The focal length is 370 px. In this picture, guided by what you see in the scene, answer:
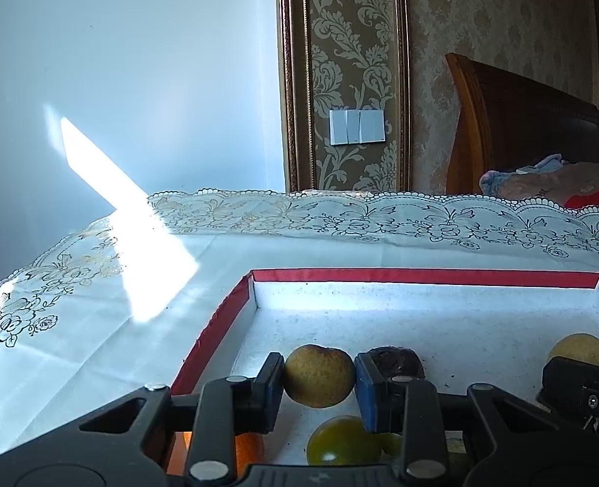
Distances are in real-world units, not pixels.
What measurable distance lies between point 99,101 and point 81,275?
0.488 m

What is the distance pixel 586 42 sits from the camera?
1.651m

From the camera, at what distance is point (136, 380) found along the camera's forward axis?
0.222m

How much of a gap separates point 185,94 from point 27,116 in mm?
366

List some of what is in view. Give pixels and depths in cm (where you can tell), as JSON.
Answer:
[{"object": "yellow-brown fruit", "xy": [319, 375], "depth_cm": 13.5}, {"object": "tray", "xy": [421, 276], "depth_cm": 27.5}, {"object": "green fruit", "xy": [343, 441], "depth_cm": 14.1}, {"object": "lace-edged cloth", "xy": [76, 300]}]

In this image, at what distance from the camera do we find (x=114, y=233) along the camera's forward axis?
511 millimetres

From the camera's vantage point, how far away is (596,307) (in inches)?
9.70

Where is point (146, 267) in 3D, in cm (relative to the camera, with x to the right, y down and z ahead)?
(-17.3, 2.5, 39.4)

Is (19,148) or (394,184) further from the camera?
(394,184)

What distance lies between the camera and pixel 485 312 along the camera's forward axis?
0.265 metres

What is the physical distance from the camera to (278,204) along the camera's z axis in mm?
588

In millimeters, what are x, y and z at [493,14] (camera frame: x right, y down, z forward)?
(762, -951, 1136)

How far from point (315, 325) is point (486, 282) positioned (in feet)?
0.458

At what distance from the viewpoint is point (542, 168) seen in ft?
4.084

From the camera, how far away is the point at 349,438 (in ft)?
0.467

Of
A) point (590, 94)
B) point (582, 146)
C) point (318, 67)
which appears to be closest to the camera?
point (318, 67)

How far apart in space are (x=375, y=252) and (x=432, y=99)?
91.7cm

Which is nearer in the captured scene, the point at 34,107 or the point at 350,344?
the point at 350,344
